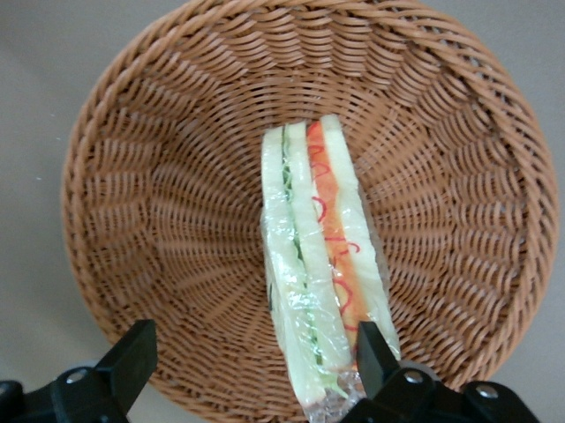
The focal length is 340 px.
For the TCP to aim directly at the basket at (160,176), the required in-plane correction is 3 inches to the left and 3 inches up.
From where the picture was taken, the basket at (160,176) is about 10 inches away.
